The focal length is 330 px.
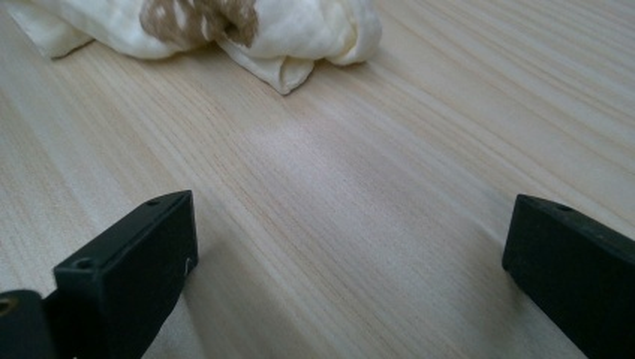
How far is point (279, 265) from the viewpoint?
0.315ft

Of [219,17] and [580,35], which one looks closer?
[219,17]

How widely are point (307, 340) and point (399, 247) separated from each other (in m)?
0.037

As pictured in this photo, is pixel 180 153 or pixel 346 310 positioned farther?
pixel 180 153

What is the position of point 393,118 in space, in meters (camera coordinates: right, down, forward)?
(0.028, -0.022, 0.121)

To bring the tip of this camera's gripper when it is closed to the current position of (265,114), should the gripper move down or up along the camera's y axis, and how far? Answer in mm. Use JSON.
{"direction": "up", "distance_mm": 31}

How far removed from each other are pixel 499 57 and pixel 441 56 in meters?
0.025

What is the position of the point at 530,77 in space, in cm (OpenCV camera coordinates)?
(8.7, -4.2, 13.1)

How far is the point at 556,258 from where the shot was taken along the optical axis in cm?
6.9

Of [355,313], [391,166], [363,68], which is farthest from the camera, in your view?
[363,68]

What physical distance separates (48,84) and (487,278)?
0.175 metres

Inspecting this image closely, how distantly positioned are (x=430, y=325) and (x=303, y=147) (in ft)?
0.223

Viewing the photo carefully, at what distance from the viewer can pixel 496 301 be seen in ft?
0.298

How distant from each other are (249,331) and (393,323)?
0.039m

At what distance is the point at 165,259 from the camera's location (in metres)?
0.065

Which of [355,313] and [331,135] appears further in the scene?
[331,135]

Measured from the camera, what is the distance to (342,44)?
0.373 ft

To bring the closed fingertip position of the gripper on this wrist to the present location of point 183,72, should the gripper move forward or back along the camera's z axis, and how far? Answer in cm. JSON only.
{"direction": "forward", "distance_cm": 2.0}

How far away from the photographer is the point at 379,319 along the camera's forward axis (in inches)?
3.50

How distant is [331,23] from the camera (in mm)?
116

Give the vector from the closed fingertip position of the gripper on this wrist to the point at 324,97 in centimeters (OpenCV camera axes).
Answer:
(-0.6, -3.8, 1.3)

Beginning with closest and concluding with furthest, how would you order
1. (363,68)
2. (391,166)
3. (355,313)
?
1. (355,313)
2. (391,166)
3. (363,68)

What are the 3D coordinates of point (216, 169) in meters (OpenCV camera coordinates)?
(-0.034, -0.003, 0.111)

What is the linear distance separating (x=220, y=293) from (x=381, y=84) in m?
0.095

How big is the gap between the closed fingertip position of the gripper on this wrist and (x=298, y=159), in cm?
2.0

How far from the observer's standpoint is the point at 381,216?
10.3cm

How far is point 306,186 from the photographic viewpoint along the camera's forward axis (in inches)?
4.25
